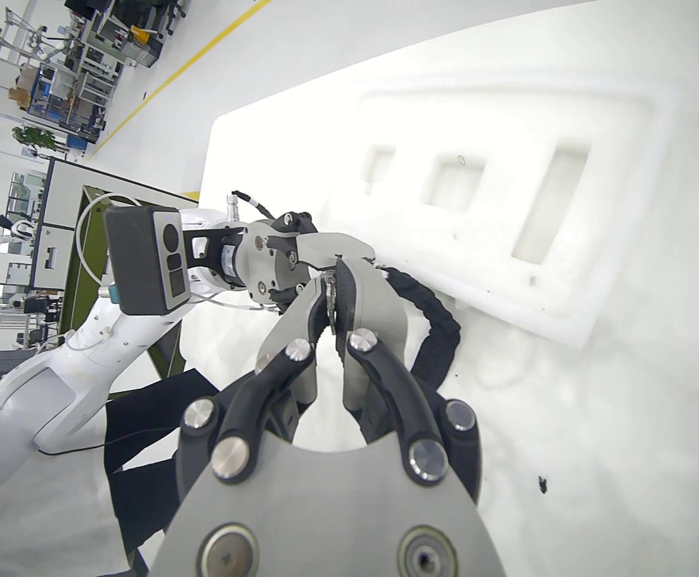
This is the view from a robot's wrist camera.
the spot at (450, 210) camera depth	0.25 m
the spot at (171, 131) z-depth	2.47 m
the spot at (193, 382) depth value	0.76 m
